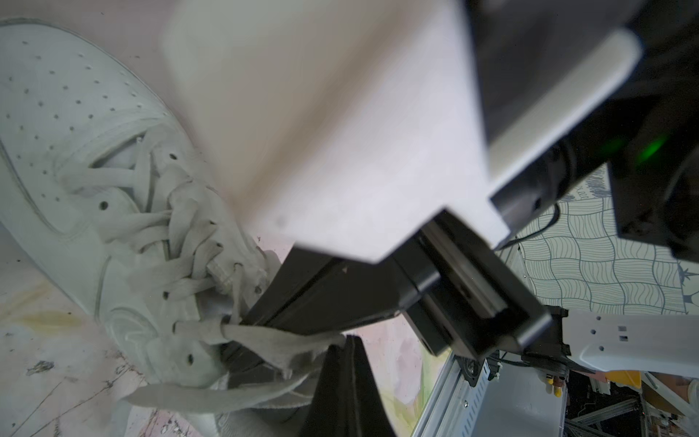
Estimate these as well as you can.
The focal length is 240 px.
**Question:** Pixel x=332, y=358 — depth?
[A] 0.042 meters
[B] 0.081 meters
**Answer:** [B] 0.081 meters

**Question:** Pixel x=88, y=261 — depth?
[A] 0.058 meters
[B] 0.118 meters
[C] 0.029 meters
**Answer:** [B] 0.118 meters

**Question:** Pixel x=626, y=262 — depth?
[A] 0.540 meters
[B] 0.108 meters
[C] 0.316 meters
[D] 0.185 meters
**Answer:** [A] 0.540 meters

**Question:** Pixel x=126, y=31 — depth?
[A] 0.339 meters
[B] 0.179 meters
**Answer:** [B] 0.179 meters

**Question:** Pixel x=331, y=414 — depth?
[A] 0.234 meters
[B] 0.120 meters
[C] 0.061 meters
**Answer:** [C] 0.061 meters

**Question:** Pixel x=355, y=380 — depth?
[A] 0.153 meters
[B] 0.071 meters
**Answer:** [B] 0.071 meters

